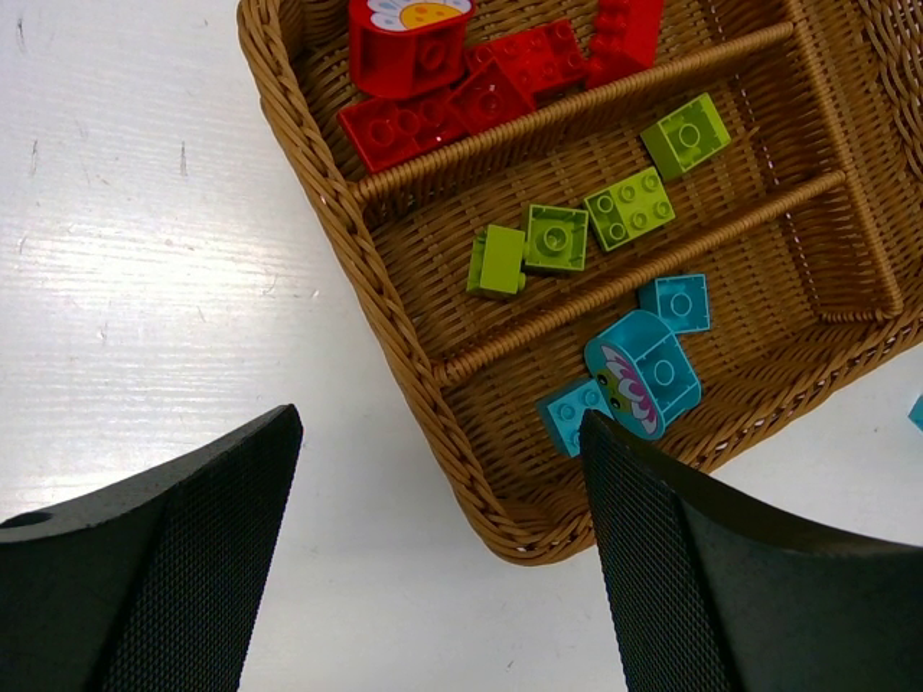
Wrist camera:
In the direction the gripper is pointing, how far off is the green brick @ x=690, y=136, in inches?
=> Close to 8.4 in.
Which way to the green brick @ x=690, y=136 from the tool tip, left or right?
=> The green brick @ x=690, y=136? right.
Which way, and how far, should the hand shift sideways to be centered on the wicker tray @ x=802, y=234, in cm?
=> Maybe 21.4 cm right.
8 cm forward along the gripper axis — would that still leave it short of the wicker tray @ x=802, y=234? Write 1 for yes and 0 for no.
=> 1
